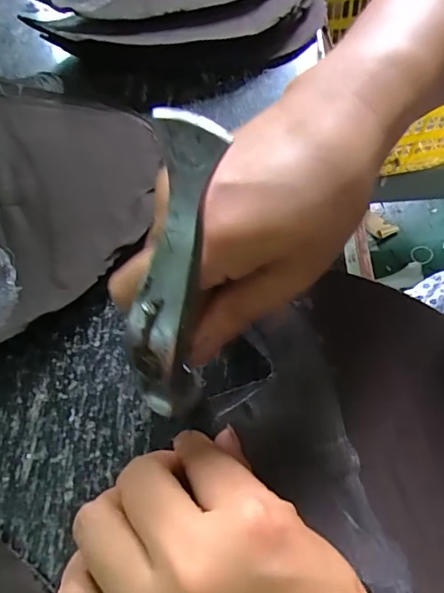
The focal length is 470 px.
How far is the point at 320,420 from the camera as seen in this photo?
0.730ft

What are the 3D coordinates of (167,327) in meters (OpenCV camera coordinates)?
(-0.018, 0.011, 0.160)

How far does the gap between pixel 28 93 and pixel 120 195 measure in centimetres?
12.2

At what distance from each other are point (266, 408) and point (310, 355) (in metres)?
0.035

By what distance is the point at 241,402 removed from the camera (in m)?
0.229

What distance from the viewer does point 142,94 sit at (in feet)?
1.145

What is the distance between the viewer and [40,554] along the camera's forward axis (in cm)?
20.7

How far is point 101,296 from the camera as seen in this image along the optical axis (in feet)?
0.872

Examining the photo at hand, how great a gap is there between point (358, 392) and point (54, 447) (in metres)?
0.150

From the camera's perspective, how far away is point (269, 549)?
13.4 centimetres

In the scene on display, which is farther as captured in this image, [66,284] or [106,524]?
[66,284]

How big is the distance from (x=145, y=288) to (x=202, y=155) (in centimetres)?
4.9

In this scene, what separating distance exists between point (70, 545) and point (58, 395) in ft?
0.230

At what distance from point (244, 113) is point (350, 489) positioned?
0.820 ft

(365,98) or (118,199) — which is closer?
(365,98)

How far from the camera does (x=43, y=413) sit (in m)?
0.237

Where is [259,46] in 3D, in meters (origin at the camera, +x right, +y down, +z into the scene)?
(0.027, -0.182, 0.344)

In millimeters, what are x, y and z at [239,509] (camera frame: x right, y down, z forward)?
(5, 64, 142)

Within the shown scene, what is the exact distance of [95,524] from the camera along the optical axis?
155 mm

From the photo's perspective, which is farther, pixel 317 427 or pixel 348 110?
pixel 317 427

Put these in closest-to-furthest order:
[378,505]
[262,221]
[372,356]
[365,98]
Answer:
1. [262,221]
2. [365,98]
3. [378,505]
4. [372,356]

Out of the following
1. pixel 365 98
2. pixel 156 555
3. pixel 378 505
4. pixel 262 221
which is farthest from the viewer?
pixel 378 505

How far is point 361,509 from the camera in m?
0.204
